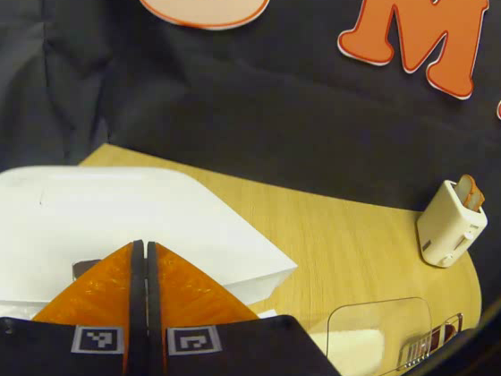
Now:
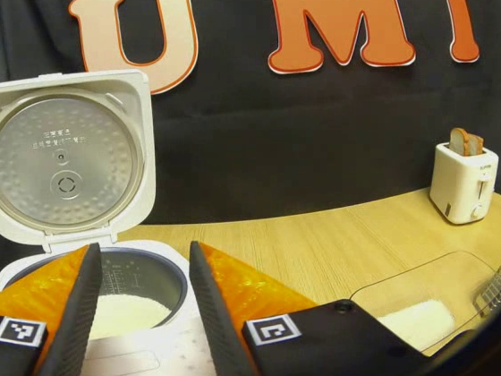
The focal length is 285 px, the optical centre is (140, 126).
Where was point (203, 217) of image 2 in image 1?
[210, 165]
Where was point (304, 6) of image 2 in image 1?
[395, 1]
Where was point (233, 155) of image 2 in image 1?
[263, 116]
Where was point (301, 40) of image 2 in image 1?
[379, 32]
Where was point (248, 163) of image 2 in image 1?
[275, 129]
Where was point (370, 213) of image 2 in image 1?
[362, 217]
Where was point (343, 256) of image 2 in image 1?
[327, 252]
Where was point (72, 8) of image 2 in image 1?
out of view
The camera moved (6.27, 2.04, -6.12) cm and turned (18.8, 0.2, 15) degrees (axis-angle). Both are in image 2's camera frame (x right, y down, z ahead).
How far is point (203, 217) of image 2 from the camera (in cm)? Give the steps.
Same point in image 1: (210, 165)
Lens distortion: too large to triangulate
Depth: about 70.3 cm
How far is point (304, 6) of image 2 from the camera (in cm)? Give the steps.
Same point in image 1: (395, 1)
Lens distortion: too large to triangulate
Depth: about 49.4 cm
